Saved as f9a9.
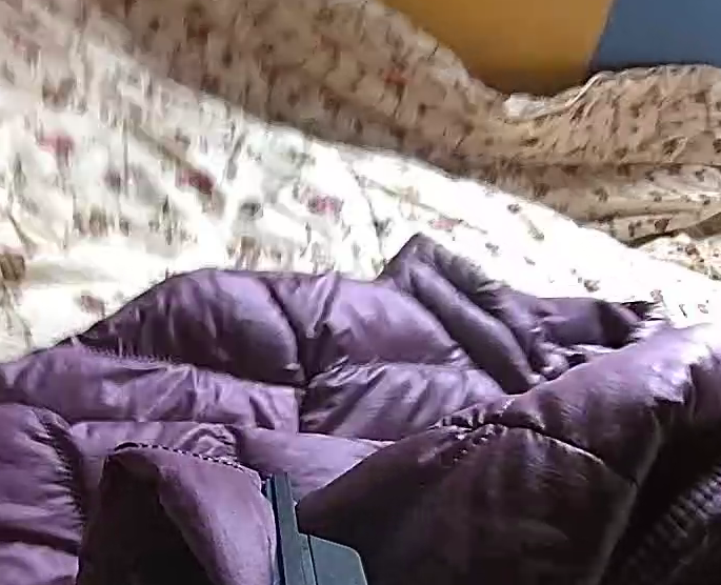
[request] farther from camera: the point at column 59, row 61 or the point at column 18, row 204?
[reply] The point at column 59, row 61, I'd say.
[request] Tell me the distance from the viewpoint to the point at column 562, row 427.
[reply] Maybe 0.120 m.
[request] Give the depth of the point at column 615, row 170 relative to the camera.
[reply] Approximately 0.942 m.
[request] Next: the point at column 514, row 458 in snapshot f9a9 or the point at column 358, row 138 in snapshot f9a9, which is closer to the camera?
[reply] The point at column 514, row 458 in snapshot f9a9 is closest.
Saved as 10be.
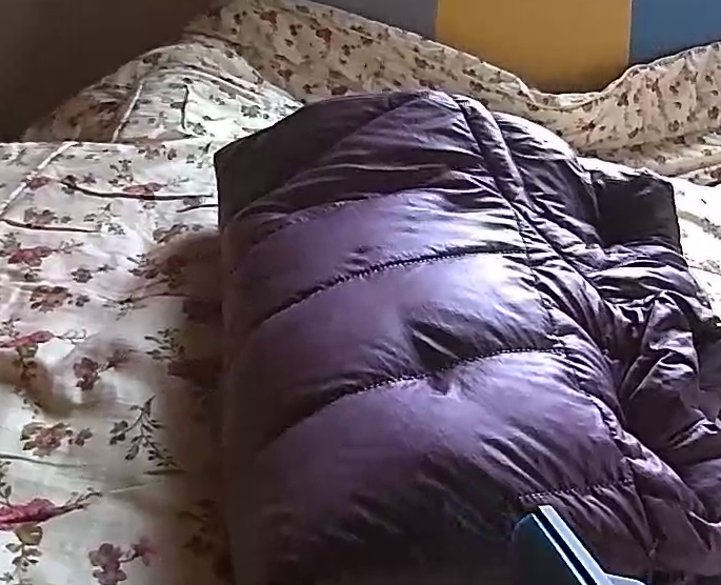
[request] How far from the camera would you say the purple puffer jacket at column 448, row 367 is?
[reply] 0.222 m or so.
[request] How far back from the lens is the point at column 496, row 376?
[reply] The camera is 0.212 m from the point at column 496, row 376.
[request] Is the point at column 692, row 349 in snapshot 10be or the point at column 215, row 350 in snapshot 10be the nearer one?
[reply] It looks like the point at column 692, row 349 in snapshot 10be is nearer.
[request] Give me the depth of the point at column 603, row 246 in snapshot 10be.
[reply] Roughly 0.320 m from the viewpoint.
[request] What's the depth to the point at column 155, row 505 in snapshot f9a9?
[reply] 0.094 m or so.
